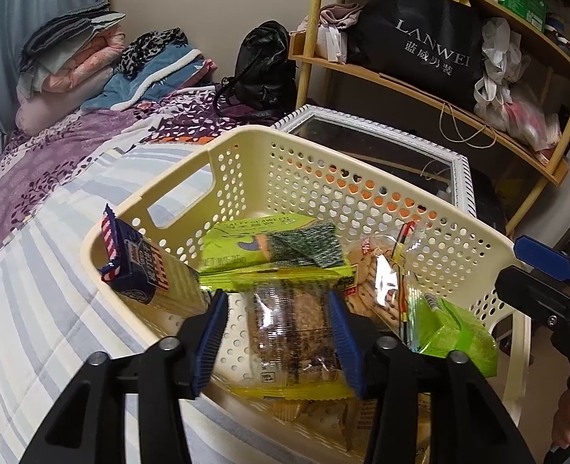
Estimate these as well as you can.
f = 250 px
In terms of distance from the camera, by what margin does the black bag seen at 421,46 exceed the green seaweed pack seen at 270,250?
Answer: About 252 mm
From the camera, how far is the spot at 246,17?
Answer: About 724 mm
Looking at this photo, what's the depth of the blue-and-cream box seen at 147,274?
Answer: About 132 mm
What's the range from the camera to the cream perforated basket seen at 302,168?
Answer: About 228 mm
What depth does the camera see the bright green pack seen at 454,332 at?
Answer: About 121 mm
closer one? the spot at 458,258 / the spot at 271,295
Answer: The spot at 271,295
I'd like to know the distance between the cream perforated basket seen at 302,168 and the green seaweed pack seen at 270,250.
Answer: About 121 mm
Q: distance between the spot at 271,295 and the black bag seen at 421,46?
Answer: About 604 mm
